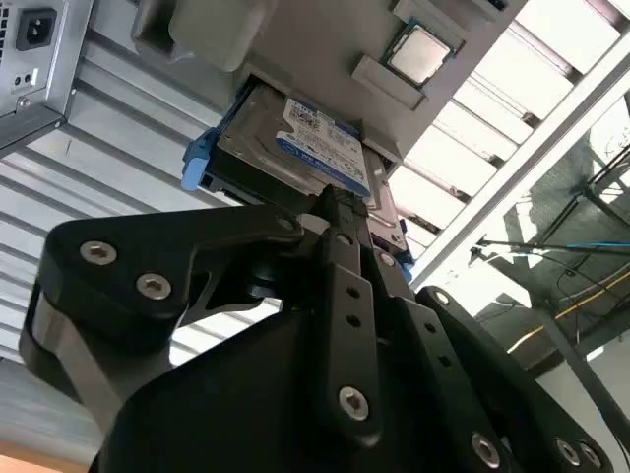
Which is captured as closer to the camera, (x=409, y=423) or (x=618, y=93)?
(x=409, y=423)

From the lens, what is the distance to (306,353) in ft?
0.256

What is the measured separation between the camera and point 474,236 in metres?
0.364

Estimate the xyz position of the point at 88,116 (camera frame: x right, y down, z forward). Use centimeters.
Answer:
(-18.2, -9.5, 31.3)

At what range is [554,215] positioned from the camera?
126.4 centimetres

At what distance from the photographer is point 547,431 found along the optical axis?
7.8 cm

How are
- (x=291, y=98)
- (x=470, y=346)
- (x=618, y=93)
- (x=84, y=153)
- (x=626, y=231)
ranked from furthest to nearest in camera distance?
(x=626, y=231)
(x=84, y=153)
(x=618, y=93)
(x=291, y=98)
(x=470, y=346)

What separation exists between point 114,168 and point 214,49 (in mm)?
230

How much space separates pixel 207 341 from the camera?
0.452 m

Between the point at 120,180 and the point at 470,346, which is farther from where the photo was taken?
the point at 120,180

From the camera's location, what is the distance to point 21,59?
9.75 inches

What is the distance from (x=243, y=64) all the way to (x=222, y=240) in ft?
0.718

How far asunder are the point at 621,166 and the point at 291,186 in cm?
138.7

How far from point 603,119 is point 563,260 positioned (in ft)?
1.574

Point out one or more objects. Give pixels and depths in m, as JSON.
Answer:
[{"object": "disk", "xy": [295, 148], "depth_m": 0.204}]

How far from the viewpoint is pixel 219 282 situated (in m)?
0.102

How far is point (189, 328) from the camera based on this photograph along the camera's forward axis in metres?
0.442

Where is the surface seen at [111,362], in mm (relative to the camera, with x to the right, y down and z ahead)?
(-34, 22, 66)
